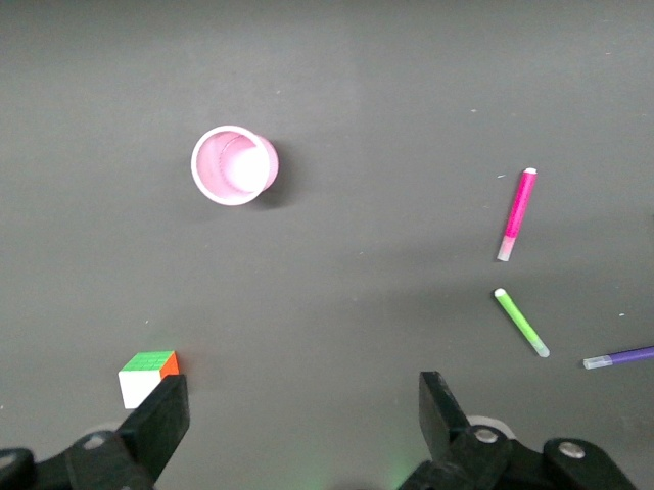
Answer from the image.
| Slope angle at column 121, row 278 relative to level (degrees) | 0 |
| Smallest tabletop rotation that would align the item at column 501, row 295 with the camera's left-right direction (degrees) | 51 |
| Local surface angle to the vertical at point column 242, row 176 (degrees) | 86 |
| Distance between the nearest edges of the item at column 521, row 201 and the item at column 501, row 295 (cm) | 4 |
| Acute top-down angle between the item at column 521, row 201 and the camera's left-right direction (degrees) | 78 |
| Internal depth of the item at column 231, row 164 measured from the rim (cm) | 10 |
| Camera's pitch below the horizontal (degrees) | 78 |
